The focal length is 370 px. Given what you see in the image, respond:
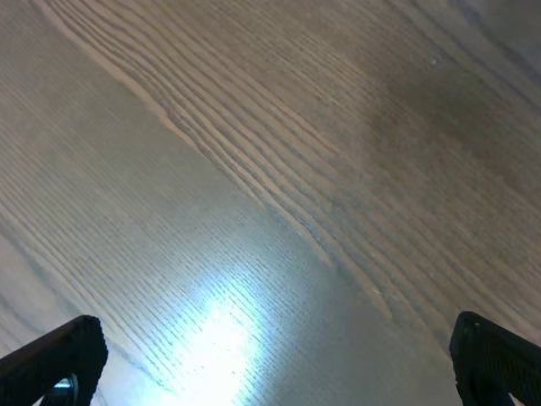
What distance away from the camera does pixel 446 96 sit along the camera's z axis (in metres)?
0.300

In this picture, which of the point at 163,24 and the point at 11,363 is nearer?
the point at 11,363

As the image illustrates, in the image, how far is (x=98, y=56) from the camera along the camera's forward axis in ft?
1.146

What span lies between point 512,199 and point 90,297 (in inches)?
14.99

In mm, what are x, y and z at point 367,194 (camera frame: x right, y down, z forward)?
(82, -7, 309)

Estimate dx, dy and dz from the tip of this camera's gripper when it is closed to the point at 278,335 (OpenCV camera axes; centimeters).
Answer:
(0.9, 8.2, 22.4)

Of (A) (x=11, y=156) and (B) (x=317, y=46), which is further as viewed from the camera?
(A) (x=11, y=156)

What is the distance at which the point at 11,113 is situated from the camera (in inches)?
14.28

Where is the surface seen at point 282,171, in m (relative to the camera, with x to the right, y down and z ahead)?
(0.010, -0.027, 0.320)

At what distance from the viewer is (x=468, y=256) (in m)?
0.296

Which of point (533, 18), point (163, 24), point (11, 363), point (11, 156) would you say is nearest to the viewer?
point (11, 363)

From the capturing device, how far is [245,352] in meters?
0.323

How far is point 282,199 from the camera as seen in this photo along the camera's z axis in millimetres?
320

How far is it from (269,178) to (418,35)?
0.173m

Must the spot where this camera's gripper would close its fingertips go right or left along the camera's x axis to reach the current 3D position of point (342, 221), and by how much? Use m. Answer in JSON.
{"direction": "right", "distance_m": 0.062}

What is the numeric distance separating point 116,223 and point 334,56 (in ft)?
0.816

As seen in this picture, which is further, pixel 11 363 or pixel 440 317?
pixel 440 317

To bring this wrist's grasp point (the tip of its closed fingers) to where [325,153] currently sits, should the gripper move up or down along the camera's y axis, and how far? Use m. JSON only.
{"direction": "up", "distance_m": 0.076}

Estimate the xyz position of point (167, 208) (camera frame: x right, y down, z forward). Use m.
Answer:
(-0.095, 0.005, 0.336)

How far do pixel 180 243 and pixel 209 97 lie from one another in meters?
0.135

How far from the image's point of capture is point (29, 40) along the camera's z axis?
1.184 ft

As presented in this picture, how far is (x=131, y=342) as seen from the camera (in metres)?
0.339

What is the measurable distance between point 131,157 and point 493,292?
0.334 metres

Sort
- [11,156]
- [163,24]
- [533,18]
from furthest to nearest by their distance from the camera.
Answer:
[11,156], [163,24], [533,18]

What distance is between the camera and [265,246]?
0.322 meters

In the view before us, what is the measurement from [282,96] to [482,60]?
166 mm

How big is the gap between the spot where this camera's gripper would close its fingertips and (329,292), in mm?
228
